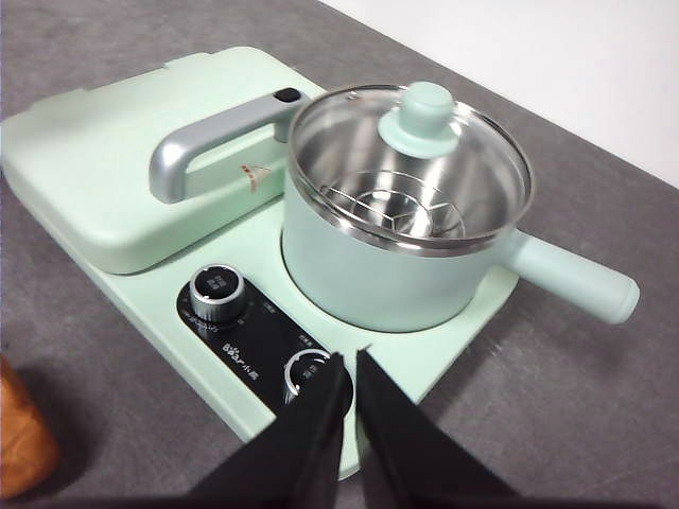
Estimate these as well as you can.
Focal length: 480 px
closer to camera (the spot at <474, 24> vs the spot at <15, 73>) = the spot at <15, 73>
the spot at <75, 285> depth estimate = 368 millimetres
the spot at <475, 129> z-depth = 325 millimetres
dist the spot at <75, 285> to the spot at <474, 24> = 593 millimetres
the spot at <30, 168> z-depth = 325 millimetres
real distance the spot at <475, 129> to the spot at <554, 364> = 203 millimetres
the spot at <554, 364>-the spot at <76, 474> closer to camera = the spot at <76, 474>
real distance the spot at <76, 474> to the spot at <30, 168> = 201 millimetres
